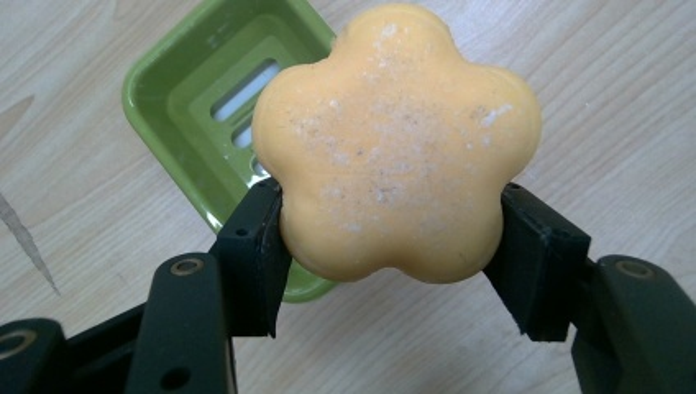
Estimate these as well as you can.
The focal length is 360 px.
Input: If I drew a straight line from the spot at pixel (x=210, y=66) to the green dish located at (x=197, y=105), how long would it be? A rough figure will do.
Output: 2 cm
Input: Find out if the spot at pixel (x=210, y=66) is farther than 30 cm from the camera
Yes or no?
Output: no
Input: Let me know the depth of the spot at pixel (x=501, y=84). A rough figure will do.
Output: 7 cm
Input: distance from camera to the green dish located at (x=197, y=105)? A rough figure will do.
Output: 18 cm
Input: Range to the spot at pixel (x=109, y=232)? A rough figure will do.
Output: 19 cm
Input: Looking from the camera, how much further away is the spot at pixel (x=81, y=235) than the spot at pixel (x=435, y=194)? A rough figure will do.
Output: 12 cm
